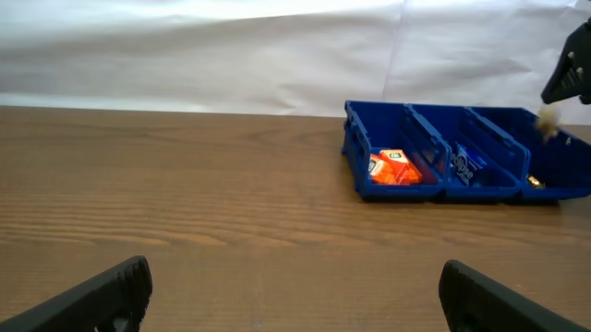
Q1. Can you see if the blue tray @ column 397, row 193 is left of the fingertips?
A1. no

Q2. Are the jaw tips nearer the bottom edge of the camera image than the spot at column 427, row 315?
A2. no

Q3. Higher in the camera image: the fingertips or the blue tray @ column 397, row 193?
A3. the blue tray @ column 397, row 193

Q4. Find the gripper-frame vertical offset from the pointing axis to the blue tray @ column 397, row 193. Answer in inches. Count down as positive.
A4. 5

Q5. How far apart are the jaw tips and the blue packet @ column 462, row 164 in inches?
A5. 16

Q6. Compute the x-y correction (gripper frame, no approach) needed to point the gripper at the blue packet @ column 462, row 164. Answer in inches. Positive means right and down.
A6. (9, 4)

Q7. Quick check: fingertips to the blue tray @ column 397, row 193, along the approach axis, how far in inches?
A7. 10

